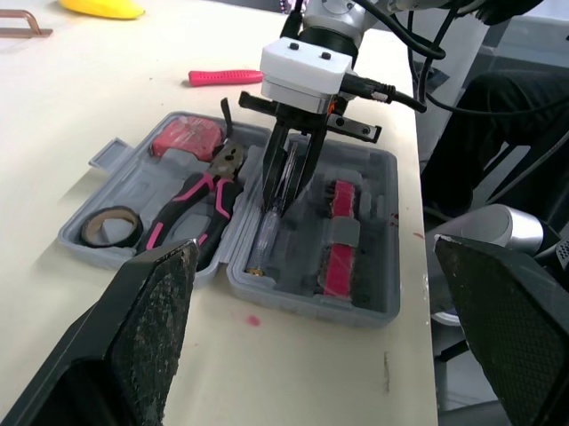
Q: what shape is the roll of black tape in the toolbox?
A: round, like a ring
Q: What distance separates point (139,213) from the camera in cm? Use a full sentence.
A: Relative to the camera, point (139,213) sits at a depth of 27.2cm.
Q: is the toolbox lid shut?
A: no, it's open
Q: Calculate the distance from point (308,215) to the spot at (186,140). (in cm) Use a full sentence.
A: From point (308,215) to the spot at (186,140) it is 14.4cm.
Q: In the actual world, point (532,82) is how far from point (139,396) in cm? Use a full sentence.
A: In the real scene, point (532,82) and point (139,396) are separated by 113.6cm, point to point.
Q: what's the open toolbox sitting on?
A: a cream-colored tabletop
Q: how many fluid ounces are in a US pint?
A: There are 16 US fluid ounces in a US pint.
Q: From the camera's point of view, which is nearer: the spot at (186,140) or point (300,295)? Use a full sentence.
A: The nearer to the camera, of the spot at (186,140) and point (300,295), is point (300,295).
